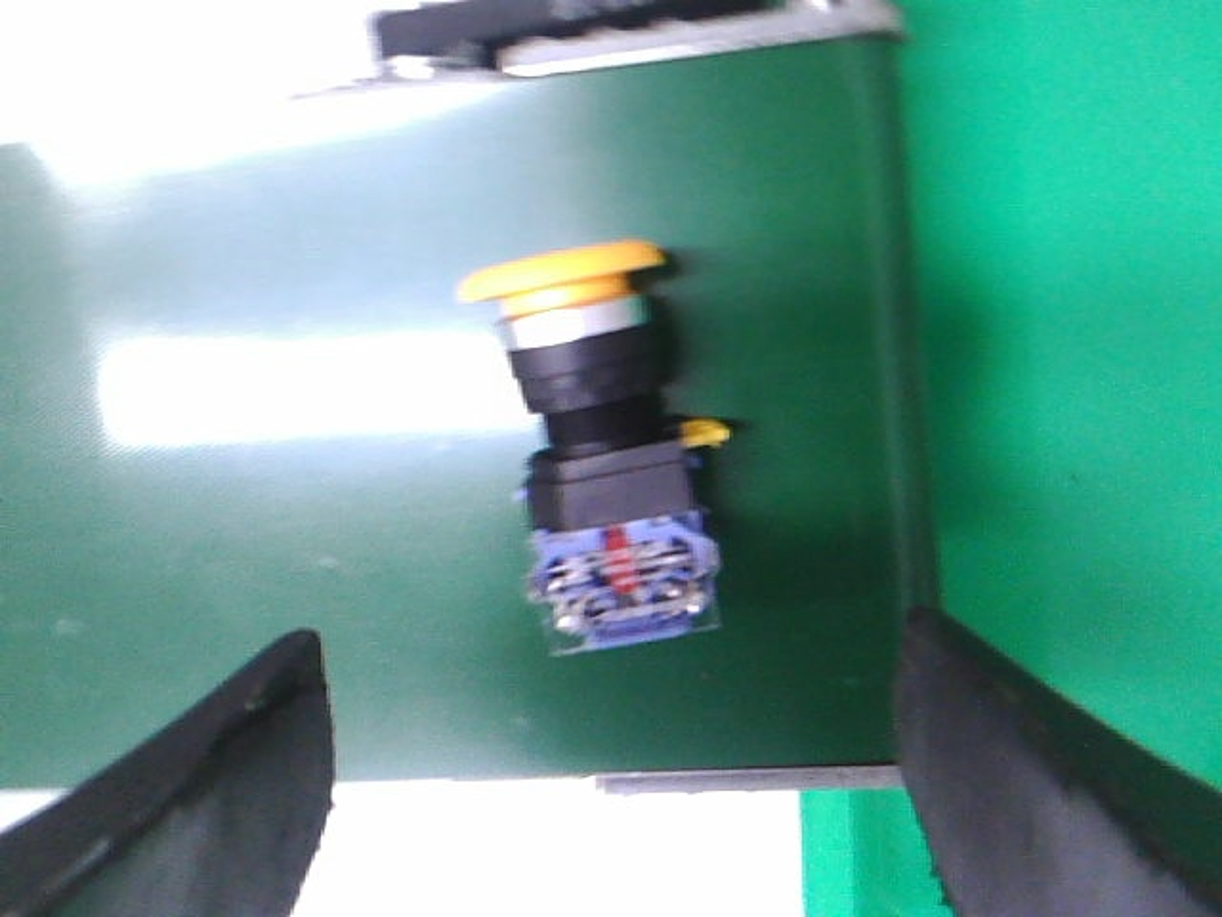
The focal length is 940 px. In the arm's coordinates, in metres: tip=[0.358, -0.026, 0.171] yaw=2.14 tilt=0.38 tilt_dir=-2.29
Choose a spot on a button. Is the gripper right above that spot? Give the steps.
Button: pixel (596, 449)
Where the gripper would land: (661, 606)
Offset right in the picture ≈ -0.012 m
Offset up in the picture ≈ 0.030 m
Picture right, in the arm's axes = (cos(yaw), sin(yaw)) = (cos(2.14), sin(2.14)) = (-0.539, 0.842)
Picture up, in the arm's axes = (-sin(yaw), cos(yaw)) = (-0.842, -0.539)
Move = offset right × picture right + offset up × picture up = -0.012 × (-0.539, 0.842) + 0.030 × (-0.842, -0.539) = (-0.019, -0.026) m
New position = tip + move = (0.358, -0.026) + (-0.019, -0.026) = (0.339, -0.052) m
Distance to move = √((-0.019)² + (-0.026)²) = 0.032 m
Lined up (within 0.02 m)? 0.032 ≥ 0.02, so no
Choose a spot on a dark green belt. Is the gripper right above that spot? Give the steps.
Dark green belt: pixel (289, 535)
Where the gripper would land: (661, 606)
Offset right in the picture ≈ -0.082 m
Offset up in the picture ≈ 0.012 m
Picture right, in the arm's axes = (cos(yaw), sin(yaw)) = (cos(2.14), sin(2.14)) = (-0.539, 0.842)
Picture up, in the arm's axes = (-sin(yaw), cos(yaw)) = (-0.842, -0.539)
Move = offset right × picture right + offset up × picture up = -0.082 × (-0.539, 0.842) + 0.012 × (-0.842, -0.539) = (0.034, -0.076) m
New position = tip + move = (0.358, -0.026) + (0.034, -0.076) = (0.392, -0.102) m
Distance to move = √(0.034² + (-0.076)²) = 0.083 m
Lined up (within 0.02 m)? 0.083 ≥ 0.02, so no
